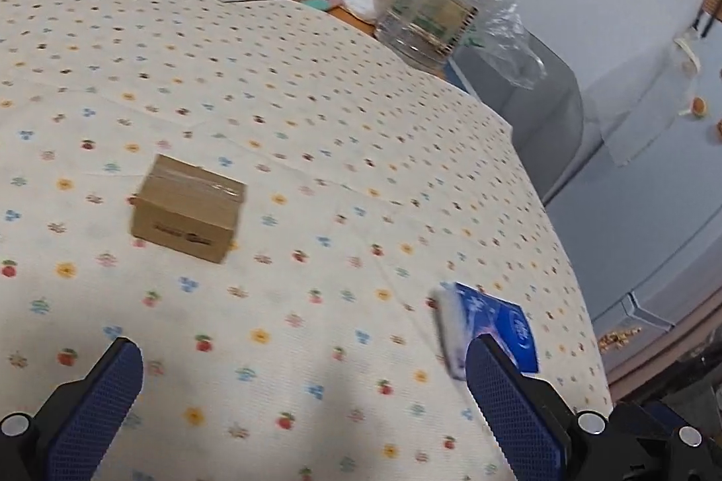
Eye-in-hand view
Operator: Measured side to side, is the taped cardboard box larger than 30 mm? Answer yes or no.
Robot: yes
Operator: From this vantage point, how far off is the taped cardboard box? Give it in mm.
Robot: 169 mm
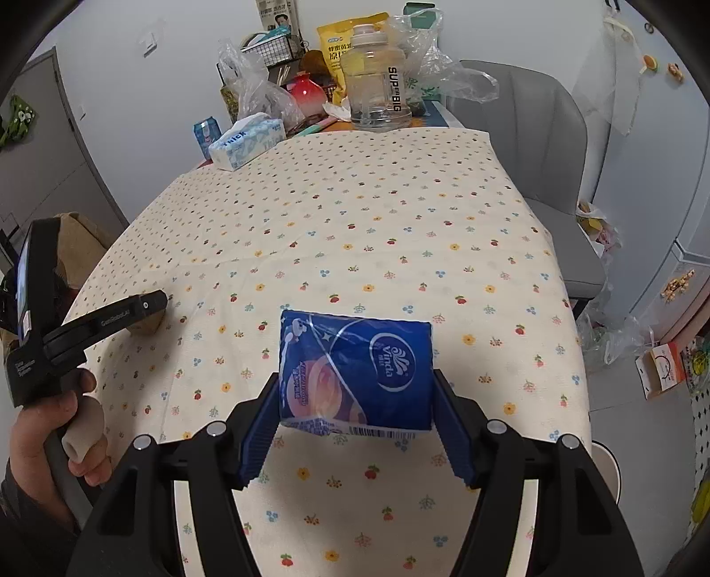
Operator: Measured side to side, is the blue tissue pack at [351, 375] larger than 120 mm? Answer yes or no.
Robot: no
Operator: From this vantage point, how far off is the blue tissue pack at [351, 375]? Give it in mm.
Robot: 114 mm
